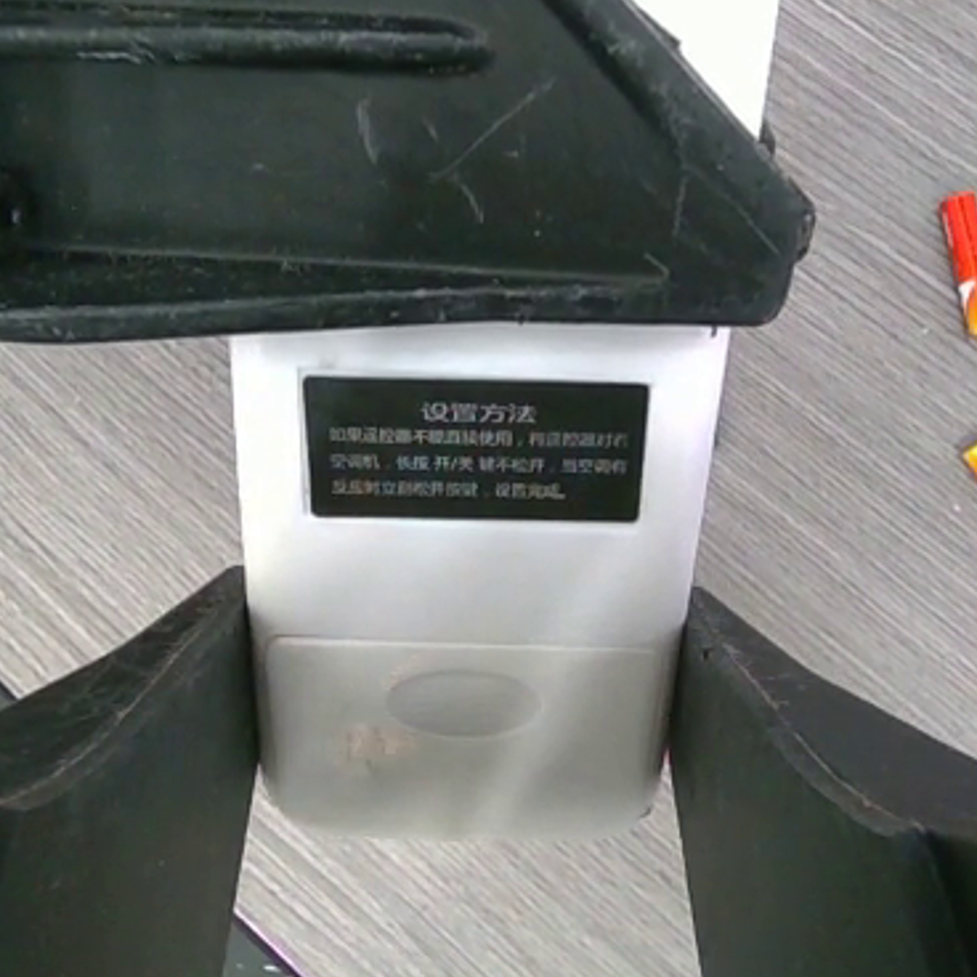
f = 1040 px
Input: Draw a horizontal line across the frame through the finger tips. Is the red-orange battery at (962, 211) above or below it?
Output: Above.
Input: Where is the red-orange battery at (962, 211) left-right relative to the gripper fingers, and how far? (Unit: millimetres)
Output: 141 millimetres right.
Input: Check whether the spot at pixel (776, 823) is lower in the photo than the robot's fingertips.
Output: Yes.
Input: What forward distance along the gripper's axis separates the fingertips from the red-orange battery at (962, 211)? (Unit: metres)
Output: 0.171 metres.
